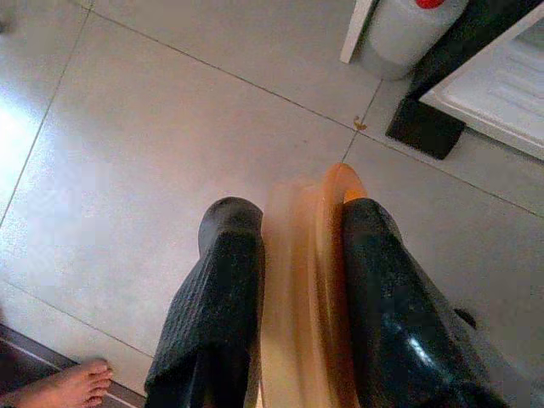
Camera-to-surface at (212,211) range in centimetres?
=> Around 14.5 centimeters.
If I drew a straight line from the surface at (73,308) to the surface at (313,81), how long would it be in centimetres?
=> Around 67.8 centimeters.
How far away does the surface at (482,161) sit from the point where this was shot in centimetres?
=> Around 62.6 centimeters.
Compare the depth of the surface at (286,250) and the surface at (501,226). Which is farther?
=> The surface at (501,226).
